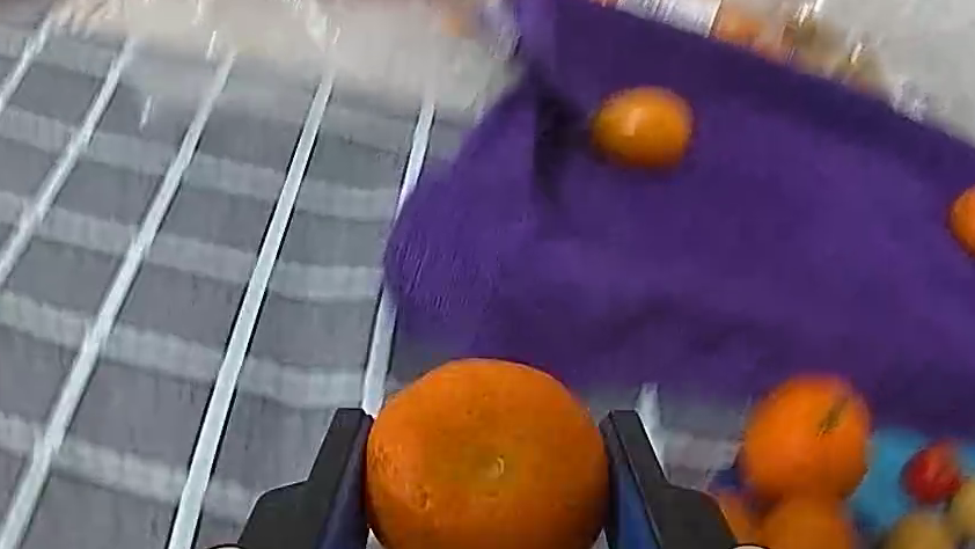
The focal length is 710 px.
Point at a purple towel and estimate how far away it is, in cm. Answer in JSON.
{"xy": [796, 246], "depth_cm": 29.1}
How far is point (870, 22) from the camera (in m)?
0.414
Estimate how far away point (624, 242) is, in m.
0.265
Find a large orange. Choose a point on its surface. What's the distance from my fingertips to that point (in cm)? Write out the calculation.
Where the fingertips would meet: pixel (483, 434), depth ≈ 13.1 cm
Large orange: pixel (486, 466), depth ≈ 9.8 cm
Forward = object depth - fingertip depth = 9.8 - 13.1 = -3.3 cm
Right of the fingertips ≈ 0.1 cm
Down from the fingertips ≈ -0.4 cm
Straight-line distance = √(forward² + right² + down²) = √((-3.3)² + 0.1² + (-0.4)²) = 3.3 cm
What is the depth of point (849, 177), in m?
0.350
